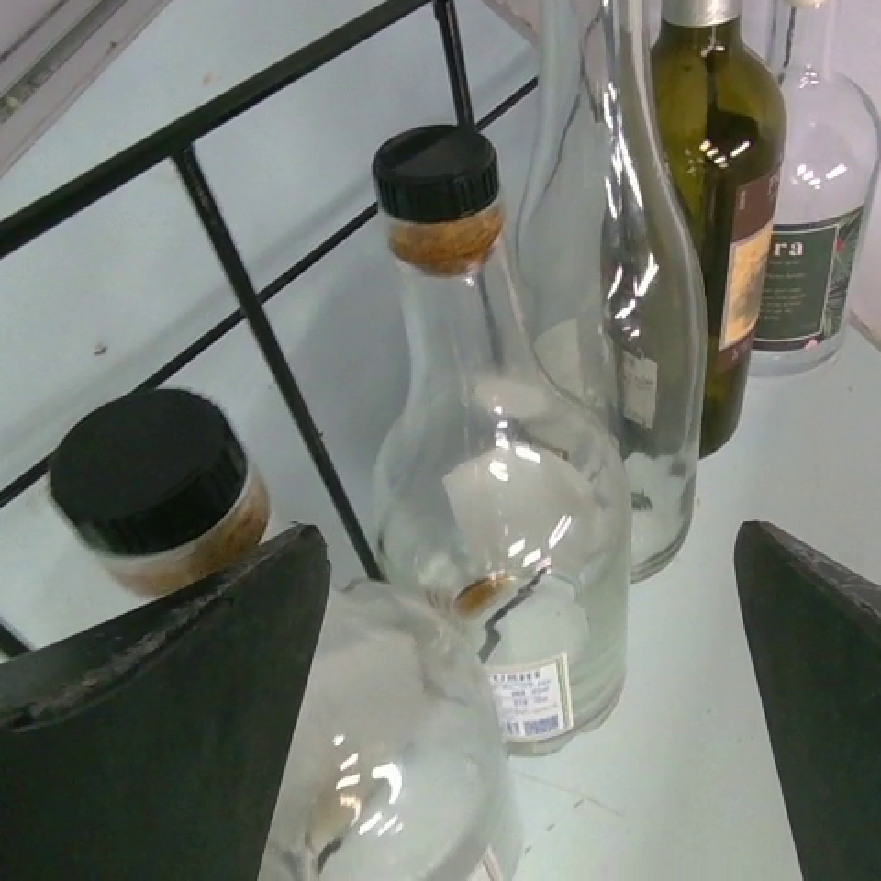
Which way should the round cap at pixel (149, 467) slide to reach the farther side edge of the photo, left or right?
Answer: right
For a person facing the camera, which one is on their left, the round cap at pixel (149, 467) or the bottle at pixel (500, 481)?
Answer: the bottle
